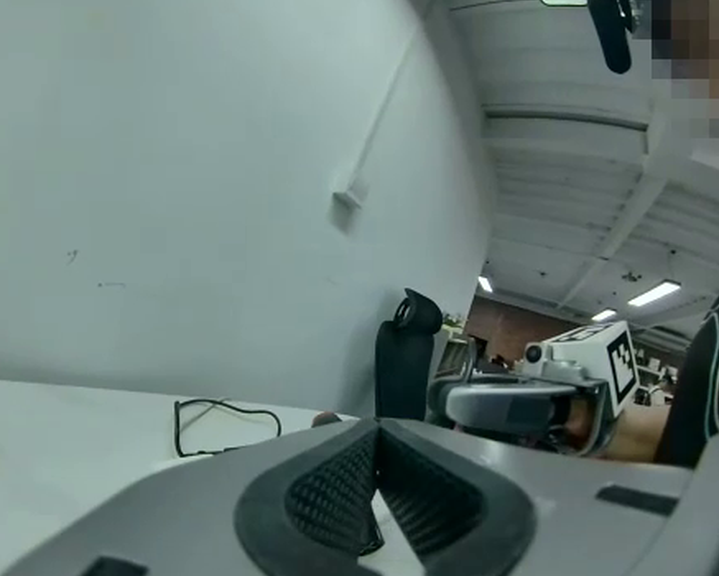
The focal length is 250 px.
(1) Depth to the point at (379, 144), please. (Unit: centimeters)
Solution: 77.4 centimeters
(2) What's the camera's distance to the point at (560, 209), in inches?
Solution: 86.8 inches
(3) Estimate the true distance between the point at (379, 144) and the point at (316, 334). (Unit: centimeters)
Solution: 66.3 centimeters
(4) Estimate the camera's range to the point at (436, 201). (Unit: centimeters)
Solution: 120.6 centimeters
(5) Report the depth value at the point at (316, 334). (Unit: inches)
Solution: 29.9 inches
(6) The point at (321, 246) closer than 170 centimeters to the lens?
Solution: yes
